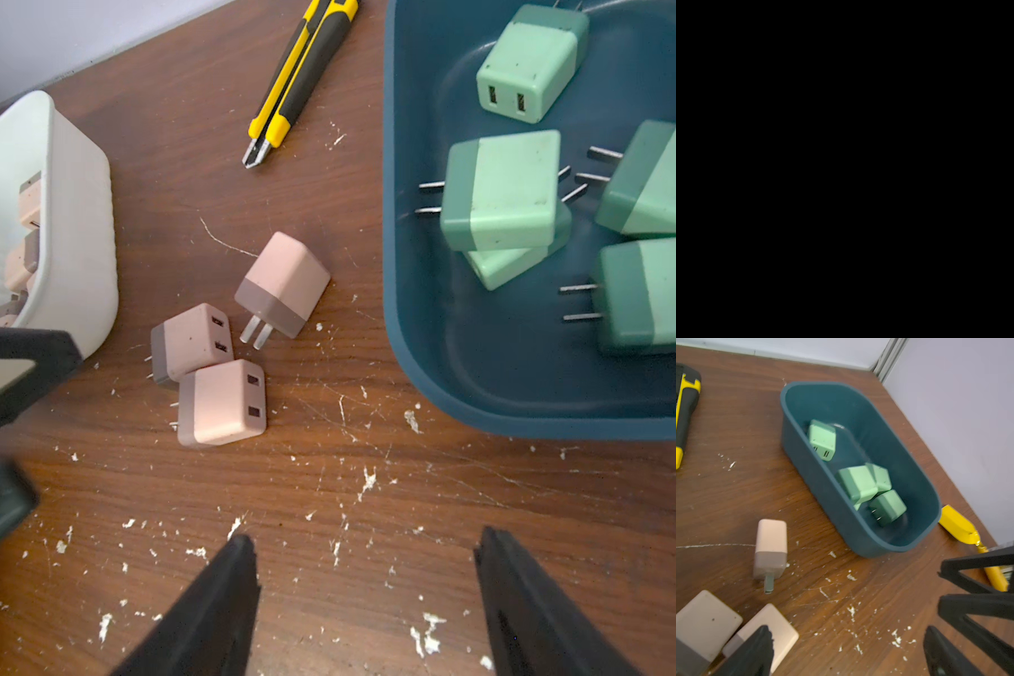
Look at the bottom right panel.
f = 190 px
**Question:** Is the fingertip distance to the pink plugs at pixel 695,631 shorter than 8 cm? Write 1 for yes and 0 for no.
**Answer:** 0

